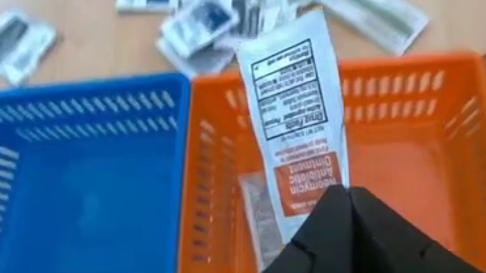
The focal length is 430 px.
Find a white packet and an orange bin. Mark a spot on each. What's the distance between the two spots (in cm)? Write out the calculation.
White packet: pixel (289, 60), depth ≈ 11.8 cm
Orange bin: pixel (427, 160), depth ≈ 24.6 cm
Gap in the image plane ≈ 8.4 cm
Depth gap = 24.6 − 11.8 = 12.8 cm
Straight-line distance = √(gap in the image plane² + depth gap²) = √(8.4² + 12.8²) = 15.3 cm
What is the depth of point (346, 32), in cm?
28.7
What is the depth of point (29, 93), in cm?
23.4
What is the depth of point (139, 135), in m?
0.271
